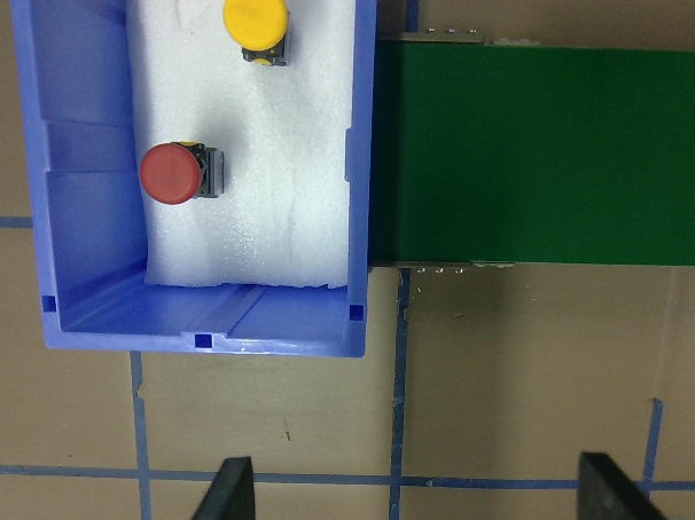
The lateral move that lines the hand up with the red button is 142 millimeters left.
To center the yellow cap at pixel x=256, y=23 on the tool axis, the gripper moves 83 millimeters left and 191 millimeters up.
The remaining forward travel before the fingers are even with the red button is 190 millimeters.
